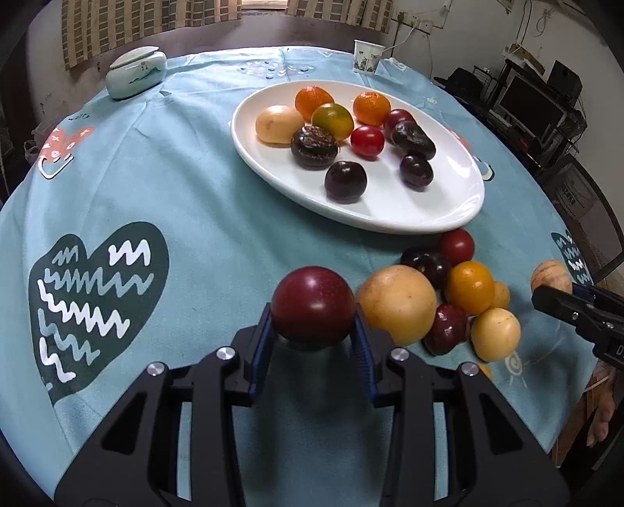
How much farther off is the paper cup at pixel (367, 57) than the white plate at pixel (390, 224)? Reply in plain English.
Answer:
Something like 26.3 cm.
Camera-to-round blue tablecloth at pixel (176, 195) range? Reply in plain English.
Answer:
16.7 cm or so.
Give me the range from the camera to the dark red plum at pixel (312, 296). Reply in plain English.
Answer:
Roughly 9.5 cm from the viewpoint.
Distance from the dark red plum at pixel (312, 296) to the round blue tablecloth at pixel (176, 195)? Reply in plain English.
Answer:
approx 14.4 cm
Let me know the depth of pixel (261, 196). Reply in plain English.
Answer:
It's about 17.5 cm away.
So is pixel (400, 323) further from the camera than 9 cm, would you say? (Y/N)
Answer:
Y.
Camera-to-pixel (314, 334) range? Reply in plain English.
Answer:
9.3 cm or so.
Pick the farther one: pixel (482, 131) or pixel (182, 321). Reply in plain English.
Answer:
My answer is pixel (482, 131).
